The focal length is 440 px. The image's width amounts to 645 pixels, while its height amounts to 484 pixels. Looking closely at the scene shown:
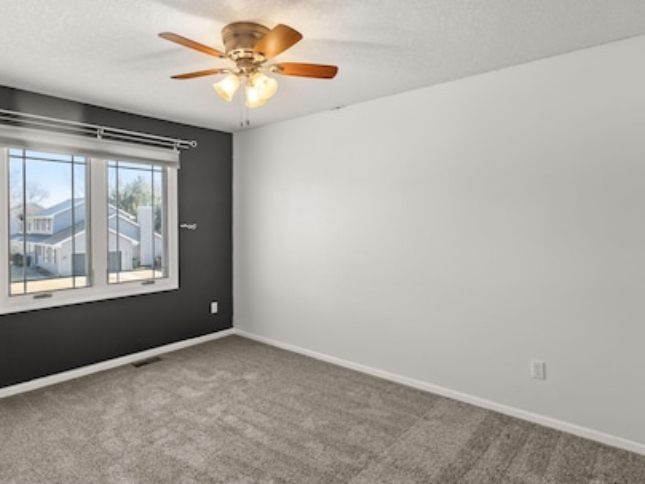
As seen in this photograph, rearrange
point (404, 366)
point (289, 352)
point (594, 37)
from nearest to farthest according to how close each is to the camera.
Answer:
point (594, 37)
point (404, 366)
point (289, 352)

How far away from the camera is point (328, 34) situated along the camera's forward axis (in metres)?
2.43

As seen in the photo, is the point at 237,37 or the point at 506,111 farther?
the point at 506,111

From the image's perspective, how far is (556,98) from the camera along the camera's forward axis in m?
2.83

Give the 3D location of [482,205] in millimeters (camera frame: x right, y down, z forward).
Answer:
(1133, -266, 3165)

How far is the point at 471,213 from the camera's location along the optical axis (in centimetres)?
322

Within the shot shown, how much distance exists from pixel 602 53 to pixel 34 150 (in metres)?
4.03

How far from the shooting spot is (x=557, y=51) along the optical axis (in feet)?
9.03

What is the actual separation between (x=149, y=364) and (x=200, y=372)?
1.80 feet

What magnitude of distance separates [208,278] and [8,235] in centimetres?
195

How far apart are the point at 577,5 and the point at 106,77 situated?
2935 mm

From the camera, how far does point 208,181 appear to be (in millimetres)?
4700

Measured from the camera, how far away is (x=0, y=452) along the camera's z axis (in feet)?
8.02

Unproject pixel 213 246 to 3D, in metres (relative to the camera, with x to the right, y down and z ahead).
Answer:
(-1.23, 0.05, 4.79)

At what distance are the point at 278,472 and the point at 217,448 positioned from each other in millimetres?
440

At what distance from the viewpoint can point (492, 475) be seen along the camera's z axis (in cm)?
237

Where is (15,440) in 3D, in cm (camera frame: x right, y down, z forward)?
(-187, 120, 259)

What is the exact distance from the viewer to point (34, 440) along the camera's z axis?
8.51 ft

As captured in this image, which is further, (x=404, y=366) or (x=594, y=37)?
(x=404, y=366)

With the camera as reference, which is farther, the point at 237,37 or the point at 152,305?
the point at 152,305

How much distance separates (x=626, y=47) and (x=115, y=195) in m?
3.97

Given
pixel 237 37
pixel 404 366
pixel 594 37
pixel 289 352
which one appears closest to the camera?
pixel 237 37

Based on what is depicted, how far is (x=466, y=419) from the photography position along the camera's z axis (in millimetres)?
3001
